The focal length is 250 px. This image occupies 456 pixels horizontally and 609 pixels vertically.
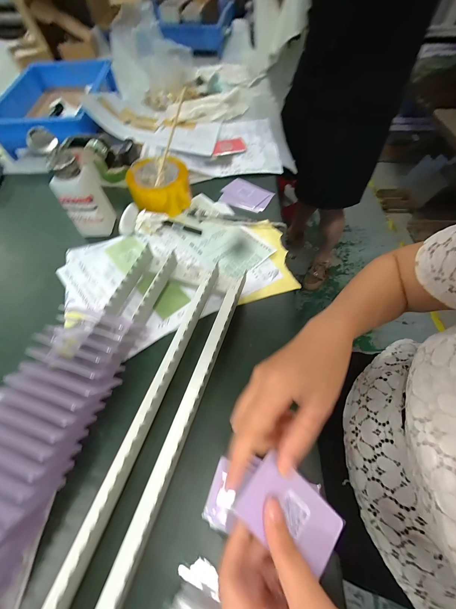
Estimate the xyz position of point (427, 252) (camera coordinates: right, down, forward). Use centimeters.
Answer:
(21.4, -5.5, 26.5)

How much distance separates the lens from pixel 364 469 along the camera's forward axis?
33.2cm

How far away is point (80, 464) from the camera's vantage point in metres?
0.276

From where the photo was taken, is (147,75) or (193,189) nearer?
(193,189)

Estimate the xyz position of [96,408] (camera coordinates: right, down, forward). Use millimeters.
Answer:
(-139, 110, 262)

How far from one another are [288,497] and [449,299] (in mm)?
245

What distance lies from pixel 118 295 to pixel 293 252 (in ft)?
3.653

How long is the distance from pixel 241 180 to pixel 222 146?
0.355 ft

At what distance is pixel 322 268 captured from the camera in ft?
3.940

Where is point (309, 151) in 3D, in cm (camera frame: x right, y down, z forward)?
(33.2, -62.3, 101.2)

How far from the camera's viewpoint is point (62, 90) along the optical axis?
2.095ft

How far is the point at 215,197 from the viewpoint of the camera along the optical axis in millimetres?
487

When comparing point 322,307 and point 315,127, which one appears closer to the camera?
point 315,127

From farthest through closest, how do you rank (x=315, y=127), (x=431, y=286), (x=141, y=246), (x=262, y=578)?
(x=315, y=127)
(x=141, y=246)
(x=431, y=286)
(x=262, y=578)

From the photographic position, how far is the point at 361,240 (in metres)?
1.362

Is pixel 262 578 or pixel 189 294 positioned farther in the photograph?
pixel 189 294

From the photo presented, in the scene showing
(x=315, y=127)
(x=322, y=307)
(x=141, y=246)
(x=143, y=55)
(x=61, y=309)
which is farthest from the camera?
(x=322, y=307)

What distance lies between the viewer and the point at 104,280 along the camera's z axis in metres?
0.394

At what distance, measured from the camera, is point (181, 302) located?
37.0cm

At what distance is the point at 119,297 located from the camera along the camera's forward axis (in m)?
0.335

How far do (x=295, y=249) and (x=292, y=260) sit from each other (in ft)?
0.216

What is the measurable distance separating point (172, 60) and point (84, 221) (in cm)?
47.9

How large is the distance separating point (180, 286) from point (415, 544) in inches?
16.82
